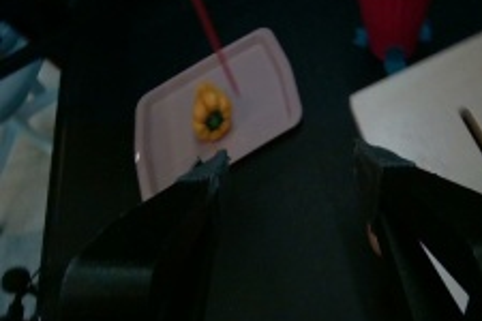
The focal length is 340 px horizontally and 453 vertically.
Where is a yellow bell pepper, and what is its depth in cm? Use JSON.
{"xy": [213, 112], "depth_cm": 41.6}
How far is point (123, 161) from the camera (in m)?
0.47
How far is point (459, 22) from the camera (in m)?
0.43
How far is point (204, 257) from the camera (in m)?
0.12
